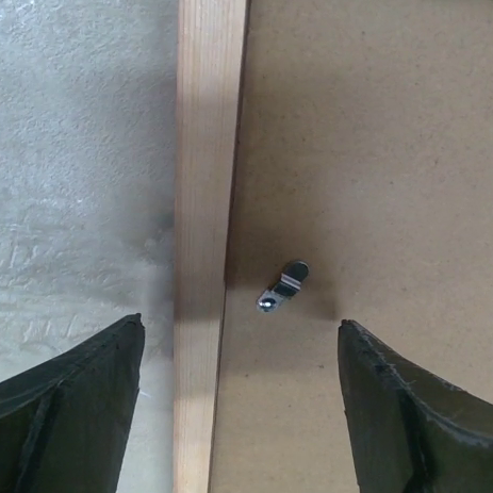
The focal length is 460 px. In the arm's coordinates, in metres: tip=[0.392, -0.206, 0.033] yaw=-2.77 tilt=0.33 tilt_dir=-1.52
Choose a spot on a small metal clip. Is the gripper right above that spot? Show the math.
Small metal clip: pixel (279, 294)
Going straight down, the gripper lands at: (238, 299)
Offset right in the image ≈ 0.014 m
Offset up in the image ≈ 0.002 m
Image right, in the arm's axes = (cos(yaw), sin(yaw)) = (cos(-2.77), sin(-2.77)) = (-0.932, -0.363)
Image up, in the arm's axes = (-sin(yaw), cos(yaw)) = (0.363, -0.932)
Move = offset right · image right + offset up · image up = 0.014 · (-0.932, -0.363) + 0.002 · (0.363, -0.932) = (-0.012, -0.007) m
New position = tip + move = (0.392, -0.206) + (-0.012, -0.007) = (0.380, -0.213) m
Distance to move = √((-0.012)² + (-0.007)²) = 0.014 m
Lined up (within 0.02 m)? 0.014 < 0.02, so yes
